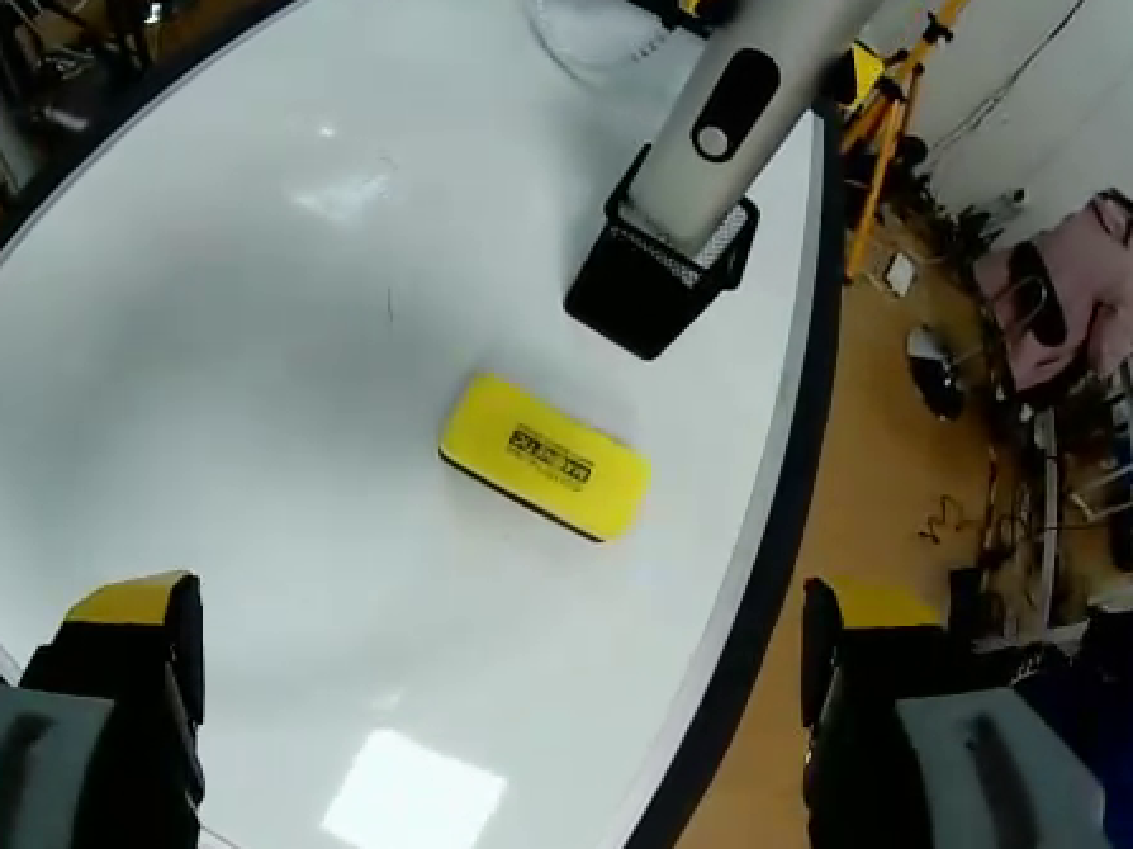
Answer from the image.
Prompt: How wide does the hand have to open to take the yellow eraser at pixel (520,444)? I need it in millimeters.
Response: 53 mm

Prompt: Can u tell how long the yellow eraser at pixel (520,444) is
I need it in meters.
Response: 0.109 m

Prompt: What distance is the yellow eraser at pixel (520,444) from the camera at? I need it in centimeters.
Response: 27.6 cm

